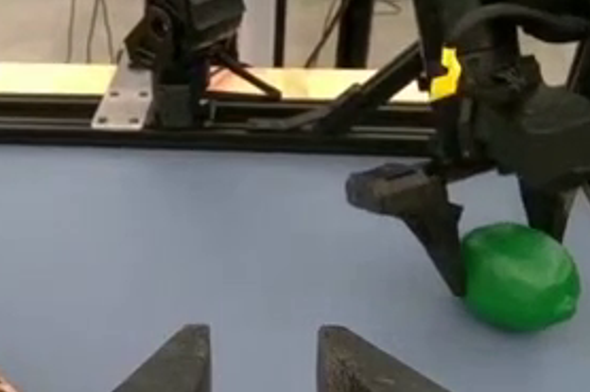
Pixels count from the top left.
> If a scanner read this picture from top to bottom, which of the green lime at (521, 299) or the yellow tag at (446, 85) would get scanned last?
The green lime
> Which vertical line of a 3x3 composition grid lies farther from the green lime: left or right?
Left
